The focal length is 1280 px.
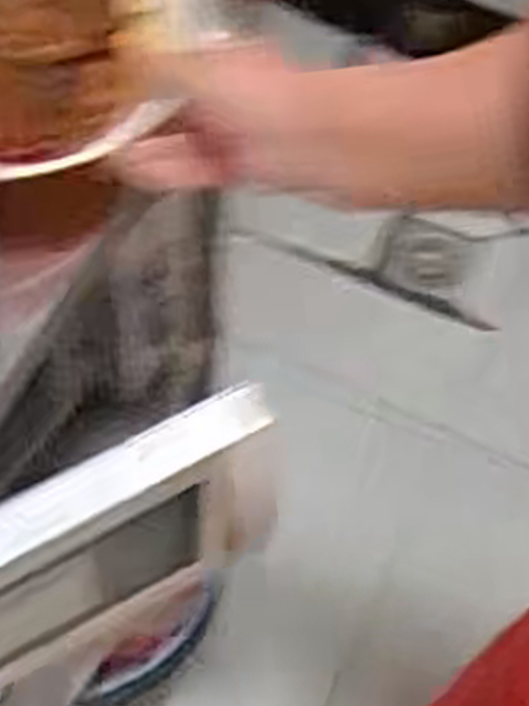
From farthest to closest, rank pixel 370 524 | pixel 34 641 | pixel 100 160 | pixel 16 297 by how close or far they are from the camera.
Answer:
pixel 370 524, pixel 34 641, pixel 16 297, pixel 100 160

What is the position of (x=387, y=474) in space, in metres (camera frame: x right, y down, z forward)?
(0.133, 0.132, 1.393)

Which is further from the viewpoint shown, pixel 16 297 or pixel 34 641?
pixel 34 641

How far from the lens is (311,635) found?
4.475ft

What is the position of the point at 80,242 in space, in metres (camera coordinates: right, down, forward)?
(-0.093, -0.056, 0.642)

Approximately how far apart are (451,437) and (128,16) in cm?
87.4

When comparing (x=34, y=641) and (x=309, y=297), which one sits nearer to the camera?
(x=34, y=641)

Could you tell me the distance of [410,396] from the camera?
1.455 metres

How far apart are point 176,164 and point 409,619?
0.880 m

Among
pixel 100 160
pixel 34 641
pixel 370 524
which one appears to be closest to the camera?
pixel 100 160

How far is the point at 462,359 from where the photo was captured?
1487mm

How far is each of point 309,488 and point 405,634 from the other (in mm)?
188

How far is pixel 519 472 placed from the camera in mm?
1429

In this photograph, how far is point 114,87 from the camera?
2.102 ft

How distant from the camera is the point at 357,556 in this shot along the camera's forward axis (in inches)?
53.02

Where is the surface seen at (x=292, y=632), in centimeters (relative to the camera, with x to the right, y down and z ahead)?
(2.9, 29.6, 136.1)

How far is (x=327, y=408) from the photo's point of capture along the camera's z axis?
4.645ft

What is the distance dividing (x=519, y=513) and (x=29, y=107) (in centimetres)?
89.8

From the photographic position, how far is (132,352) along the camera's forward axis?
938 mm

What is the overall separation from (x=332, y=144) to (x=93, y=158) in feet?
0.407

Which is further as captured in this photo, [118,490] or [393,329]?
[393,329]

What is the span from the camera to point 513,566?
136.4cm

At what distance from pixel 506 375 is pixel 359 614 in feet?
1.104
